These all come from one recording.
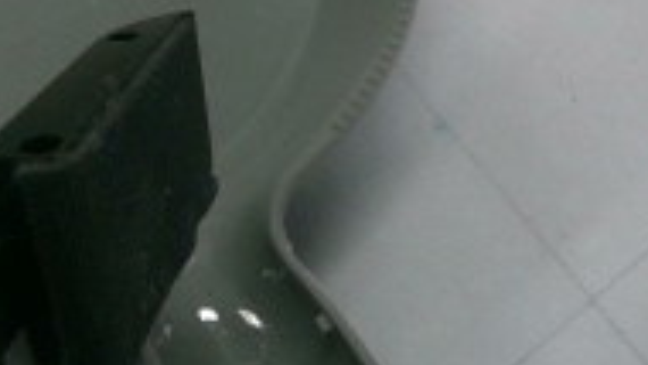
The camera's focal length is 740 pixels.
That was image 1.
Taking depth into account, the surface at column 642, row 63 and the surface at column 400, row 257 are 7.7 centimetres apart.
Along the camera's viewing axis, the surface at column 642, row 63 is 17.0 centimetres out.
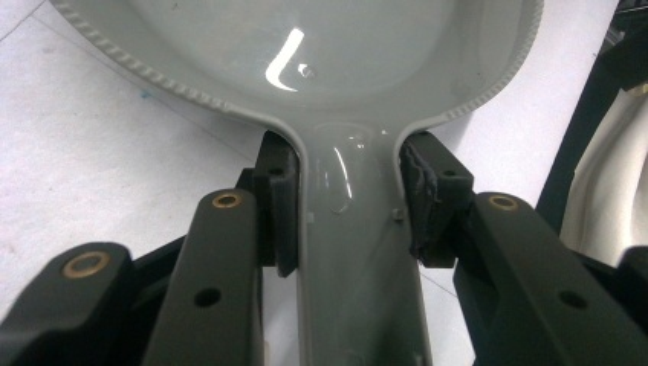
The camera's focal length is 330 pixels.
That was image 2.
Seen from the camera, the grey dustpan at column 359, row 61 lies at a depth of 12.1 centimetres.
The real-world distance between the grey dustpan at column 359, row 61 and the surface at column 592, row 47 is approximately 14.4 centimetres.
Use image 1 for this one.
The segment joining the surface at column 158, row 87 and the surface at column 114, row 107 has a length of 1.0 centimetres.
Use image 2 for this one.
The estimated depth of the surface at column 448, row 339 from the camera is 12.9 centimetres.
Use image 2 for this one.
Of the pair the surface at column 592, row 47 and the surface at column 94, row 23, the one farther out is the surface at column 592, row 47.
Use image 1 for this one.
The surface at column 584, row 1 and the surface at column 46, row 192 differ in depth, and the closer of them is the surface at column 46, row 192.
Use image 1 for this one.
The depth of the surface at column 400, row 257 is 15.5 centimetres.
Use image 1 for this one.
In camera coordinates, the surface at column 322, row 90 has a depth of 15.9 centimetres.
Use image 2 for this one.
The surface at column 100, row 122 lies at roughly 10.8 centimetres from the camera.
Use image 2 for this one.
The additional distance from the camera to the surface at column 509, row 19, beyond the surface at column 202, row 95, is 3.0 centimetres.
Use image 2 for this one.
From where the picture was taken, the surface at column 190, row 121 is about 11.6 centimetres away.
